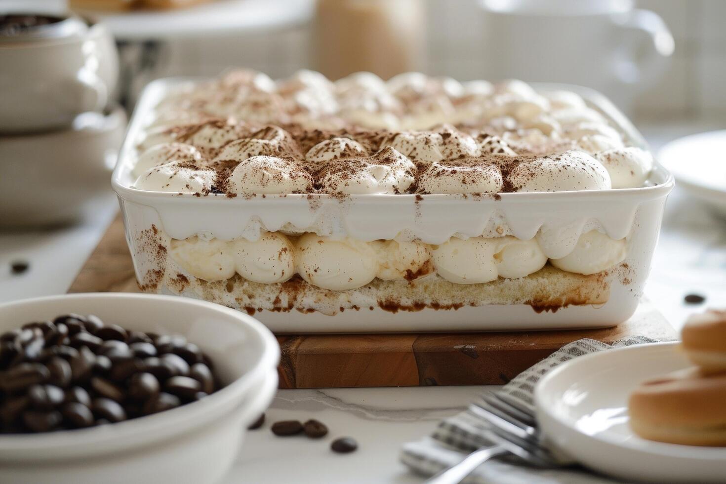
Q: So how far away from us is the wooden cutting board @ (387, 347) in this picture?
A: About 58.3 cm.
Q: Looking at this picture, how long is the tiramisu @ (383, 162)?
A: About 23.2 cm.
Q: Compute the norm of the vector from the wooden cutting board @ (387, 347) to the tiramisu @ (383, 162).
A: About 8.6 cm.
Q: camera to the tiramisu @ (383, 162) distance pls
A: About 60.4 cm.
